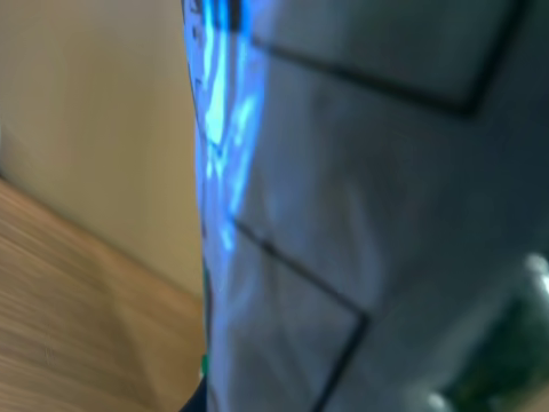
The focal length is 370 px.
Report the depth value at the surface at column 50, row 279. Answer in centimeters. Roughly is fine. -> About 24 cm
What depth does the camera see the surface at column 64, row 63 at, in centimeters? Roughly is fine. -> About 19 cm
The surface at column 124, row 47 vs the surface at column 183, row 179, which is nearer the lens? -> The surface at column 124, row 47
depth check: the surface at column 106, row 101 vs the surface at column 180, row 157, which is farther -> The surface at column 180, row 157
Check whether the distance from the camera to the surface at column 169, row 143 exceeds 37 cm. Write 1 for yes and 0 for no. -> 0
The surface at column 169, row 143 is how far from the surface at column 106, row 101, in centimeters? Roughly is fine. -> About 5 cm
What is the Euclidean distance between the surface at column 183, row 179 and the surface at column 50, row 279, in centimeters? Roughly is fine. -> About 11 cm
